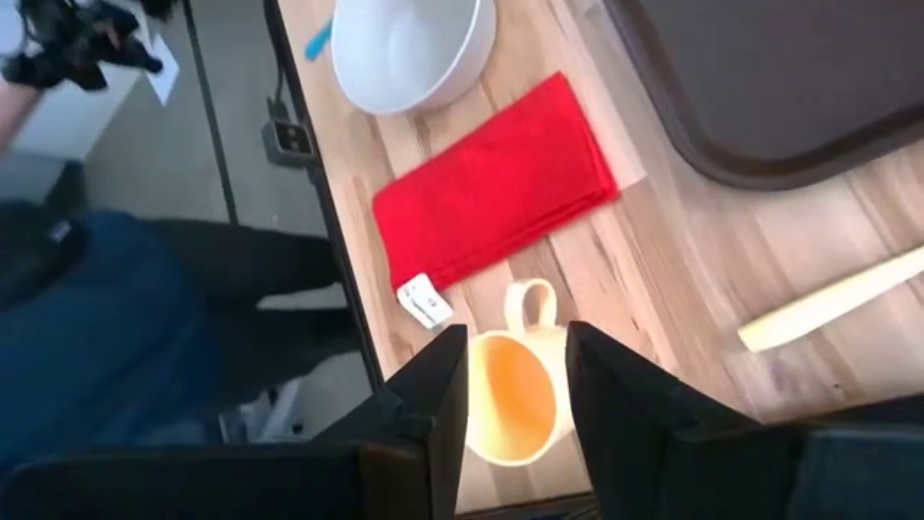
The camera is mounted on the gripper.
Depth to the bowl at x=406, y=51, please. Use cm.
Approx. 46.6 centimeters.
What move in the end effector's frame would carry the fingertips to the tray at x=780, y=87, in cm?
Right: 18.7 centimeters, then up: 5.6 centimeters, then forward: 22.2 centimeters.
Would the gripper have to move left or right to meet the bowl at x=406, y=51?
Left.
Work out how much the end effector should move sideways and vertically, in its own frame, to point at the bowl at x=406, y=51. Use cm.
Left: 7.6 centimeters, then up: 8.9 centimeters.
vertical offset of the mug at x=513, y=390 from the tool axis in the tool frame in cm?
Down: 13.9 centimeters.
